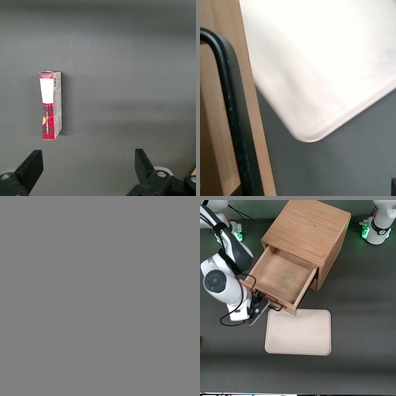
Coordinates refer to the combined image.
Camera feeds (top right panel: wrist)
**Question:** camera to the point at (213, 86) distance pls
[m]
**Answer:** approximately 0.174 metres

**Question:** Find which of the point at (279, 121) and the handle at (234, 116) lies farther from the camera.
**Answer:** the point at (279, 121)

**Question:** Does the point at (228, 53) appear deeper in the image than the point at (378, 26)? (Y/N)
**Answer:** N

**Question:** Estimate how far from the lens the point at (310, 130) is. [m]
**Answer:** approximately 0.393 metres

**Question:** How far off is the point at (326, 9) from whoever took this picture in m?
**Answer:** approximately 0.369 metres

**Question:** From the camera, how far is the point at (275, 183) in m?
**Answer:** approximately 0.420 metres

